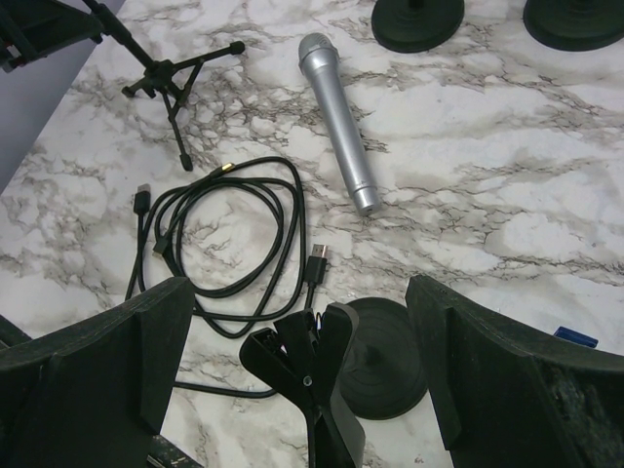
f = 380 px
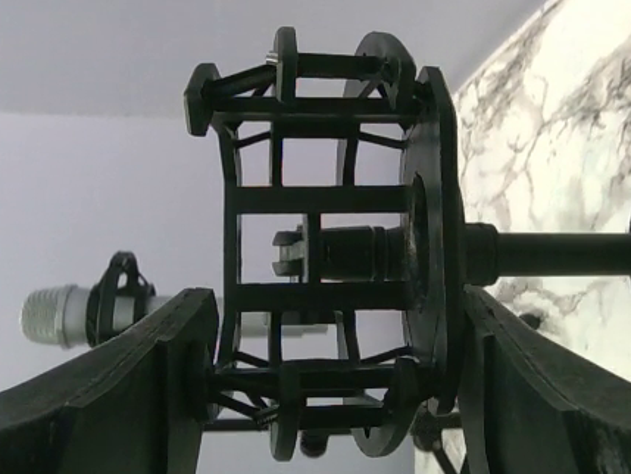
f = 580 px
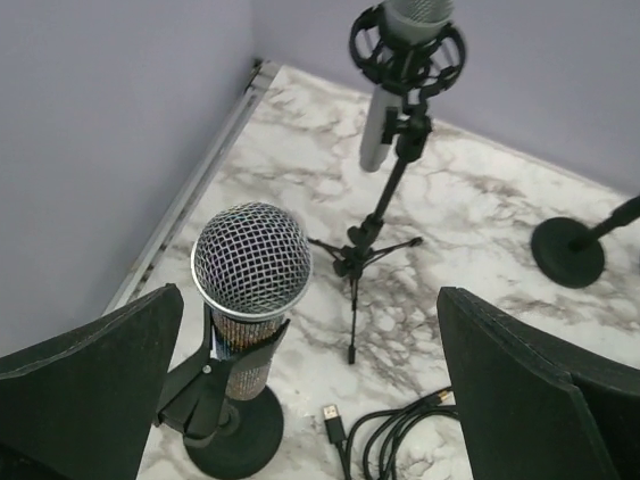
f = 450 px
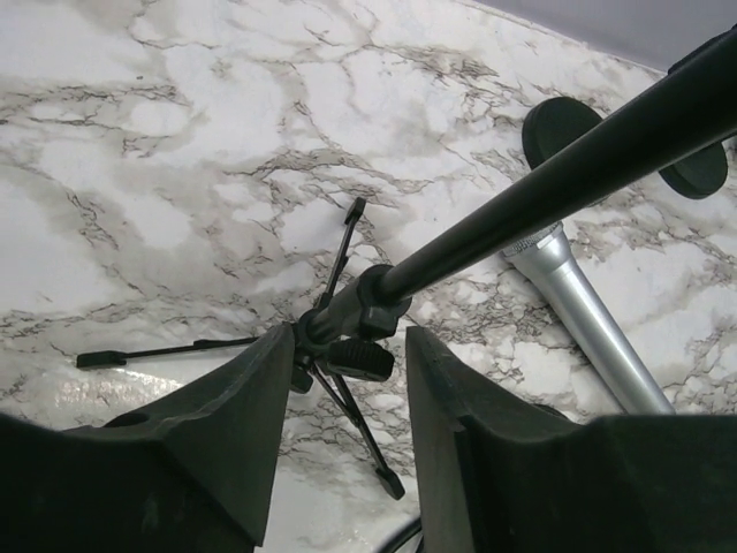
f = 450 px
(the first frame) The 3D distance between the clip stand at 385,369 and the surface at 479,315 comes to 0.262 m.
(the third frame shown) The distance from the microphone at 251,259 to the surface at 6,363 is 0.098 m.
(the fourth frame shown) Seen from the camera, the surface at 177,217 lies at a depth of 0.282 m.
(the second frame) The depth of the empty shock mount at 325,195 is 0.146 m.
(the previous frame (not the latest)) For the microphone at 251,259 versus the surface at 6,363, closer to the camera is the surface at 6,363.
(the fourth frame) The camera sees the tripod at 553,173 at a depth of 0.078 m.
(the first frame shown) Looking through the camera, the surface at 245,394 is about 0.380 m away.
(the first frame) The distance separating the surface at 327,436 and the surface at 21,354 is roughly 0.111 m.
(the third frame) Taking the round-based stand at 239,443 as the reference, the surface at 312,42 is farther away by 0.212 m.
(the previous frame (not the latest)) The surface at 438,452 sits 0.508 m from the camera.
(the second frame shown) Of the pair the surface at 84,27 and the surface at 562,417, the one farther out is the surface at 84,27.
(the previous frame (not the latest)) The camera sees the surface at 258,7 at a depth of 0.668 m.
